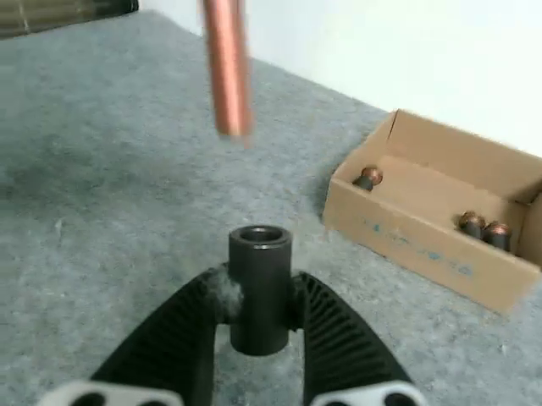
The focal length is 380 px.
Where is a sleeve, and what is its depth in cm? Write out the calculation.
Position in the image: (260, 280)
Edges: (259, 225), (259, 355)
Size in the image = 355 - 225 = 130 px
Real size ≈ 3.8 cm
Depth = focal length * real size / size in the image = 380 * 3.8 / 130 = 11.1 cm
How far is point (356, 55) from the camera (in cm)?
47.8
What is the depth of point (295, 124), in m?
0.441
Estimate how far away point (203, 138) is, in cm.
40.2
